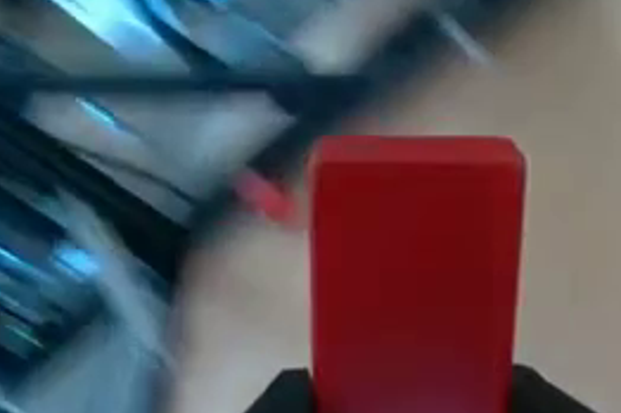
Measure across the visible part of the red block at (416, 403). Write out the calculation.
Actual span ≈ 2.3 cm
Edges: (318, 400), (505, 406)
Span in the image = √((505 - 318)² + (406 - 400)²) = 187 px
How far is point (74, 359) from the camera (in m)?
0.728
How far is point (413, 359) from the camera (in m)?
0.090
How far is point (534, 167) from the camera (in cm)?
39.4
